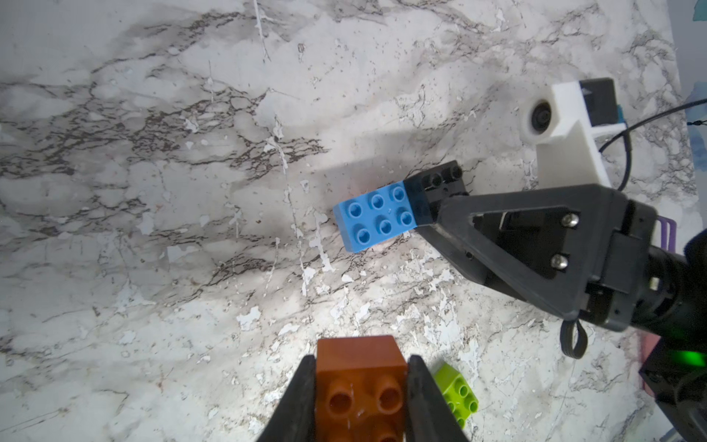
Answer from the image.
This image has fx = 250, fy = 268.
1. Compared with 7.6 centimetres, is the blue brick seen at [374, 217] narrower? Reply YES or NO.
YES
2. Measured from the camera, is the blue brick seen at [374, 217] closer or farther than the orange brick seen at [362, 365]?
farther
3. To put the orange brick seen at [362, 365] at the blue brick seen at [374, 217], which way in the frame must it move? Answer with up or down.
up
